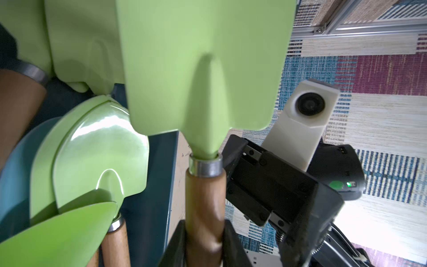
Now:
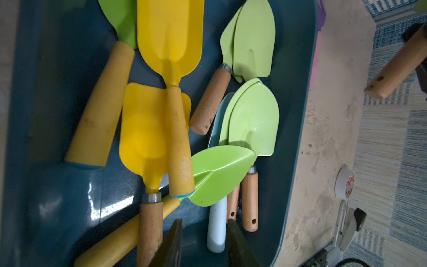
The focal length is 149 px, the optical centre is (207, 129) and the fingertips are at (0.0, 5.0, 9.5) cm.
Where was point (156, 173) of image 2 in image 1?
out of view
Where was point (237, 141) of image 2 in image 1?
[80, 197]
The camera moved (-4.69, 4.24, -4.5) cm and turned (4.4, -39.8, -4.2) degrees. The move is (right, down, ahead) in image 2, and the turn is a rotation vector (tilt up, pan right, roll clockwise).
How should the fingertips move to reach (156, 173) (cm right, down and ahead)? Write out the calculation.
In image 1: out of view, so can't triangulate
Estimated depth ≈ 15.1 cm
Right of the camera ≈ -5.1 cm
Down from the camera ≈ 4.2 cm
From the fingertips = (right, down, depth) - fingertips = (-5.1, 4.2, 15.1) - (0.0, 5.0, 9.5) = (-5.1, -0.8, 5.6) cm
Would the fingertips close on that exact spot? no
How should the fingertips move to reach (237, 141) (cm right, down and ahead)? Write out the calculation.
In image 1: (80, 197)
Lens distortion: small
With the camera's turn undone = (80, 197) rotated by (-4.4, 39.8, 4.2) degrees = (200, 188)
Parallax in y = 188 - 141 = 47 px
Pixels from centre = 188 - 129 = 59 px
Depth = (focal length × move down - pixels from centre × move ahead) / parallax = (149 × 4.24 - 59 × (-4.5)) / 47 = (631.76 - (-265.5)) / 47 = 897.26 / 47 = 19.1 cm
Right of the camera ≈ 4.0 cm
Down from the camera ≈ 1.4 cm
From the fingertips = (right, down, depth) - fingertips = (4.0, 1.4, 19.1) - (0.0, 5.0, 9.5) = (4.0, -3.6, 9.6) cm
Would the fingertips close on that exact spot? no
